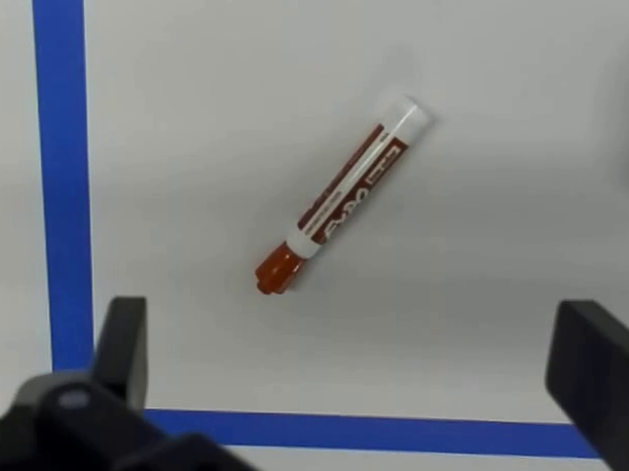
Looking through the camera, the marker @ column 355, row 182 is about 14.6 in away.
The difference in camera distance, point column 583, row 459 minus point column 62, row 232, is 3.5 in.
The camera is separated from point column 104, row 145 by 14.3 in.
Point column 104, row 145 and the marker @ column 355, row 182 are 4.9 in apart.
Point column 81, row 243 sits 15.1 in from the camera.
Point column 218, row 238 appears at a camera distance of 15.3 in.
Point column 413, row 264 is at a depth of 16.0 in.
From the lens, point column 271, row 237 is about 15.4 in away.
